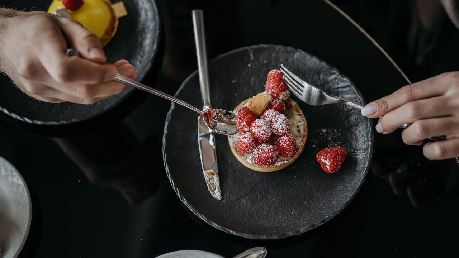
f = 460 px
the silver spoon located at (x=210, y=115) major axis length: 19 cm
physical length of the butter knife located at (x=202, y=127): 19 cm
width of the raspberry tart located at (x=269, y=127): 7 cm
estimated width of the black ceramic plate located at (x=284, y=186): 21 cm
